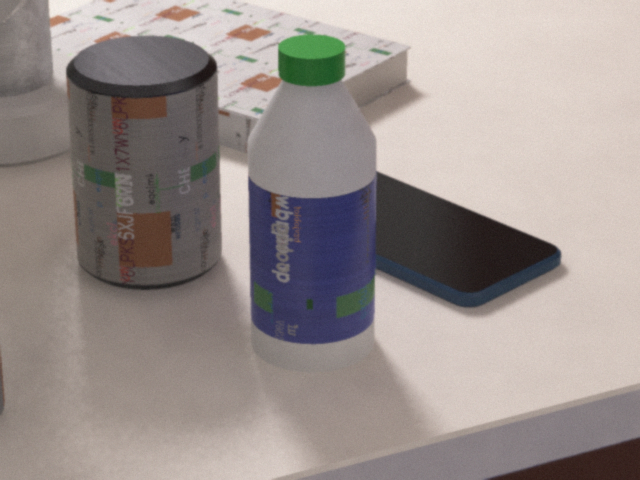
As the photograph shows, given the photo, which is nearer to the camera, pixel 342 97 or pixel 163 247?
pixel 342 97

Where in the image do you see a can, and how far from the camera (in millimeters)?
(145, 161), 997 millimeters

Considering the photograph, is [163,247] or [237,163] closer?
[163,247]

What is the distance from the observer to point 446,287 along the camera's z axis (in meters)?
1.019

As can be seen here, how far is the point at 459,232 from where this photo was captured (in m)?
1.072

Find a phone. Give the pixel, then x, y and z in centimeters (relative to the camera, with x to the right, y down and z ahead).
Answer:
[453, 246], at (6.8, 0.3, 105.7)

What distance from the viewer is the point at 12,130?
115.2cm

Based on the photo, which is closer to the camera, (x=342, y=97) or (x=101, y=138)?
(x=342, y=97)

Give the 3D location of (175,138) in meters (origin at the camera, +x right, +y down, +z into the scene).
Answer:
(-0.070, -0.049, 0.997)

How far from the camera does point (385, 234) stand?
1070mm

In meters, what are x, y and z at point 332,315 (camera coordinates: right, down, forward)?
(0.006, 0.035, 0.948)

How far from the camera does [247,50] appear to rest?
1261 mm

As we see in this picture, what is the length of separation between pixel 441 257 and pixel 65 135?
0.250 metres

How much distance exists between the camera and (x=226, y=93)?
120.1cm

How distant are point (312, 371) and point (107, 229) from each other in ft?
0.440

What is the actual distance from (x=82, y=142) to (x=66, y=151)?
175 millimetres

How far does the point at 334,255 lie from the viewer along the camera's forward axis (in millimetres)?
935

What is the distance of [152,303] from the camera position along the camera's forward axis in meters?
1.020

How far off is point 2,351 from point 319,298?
156mm
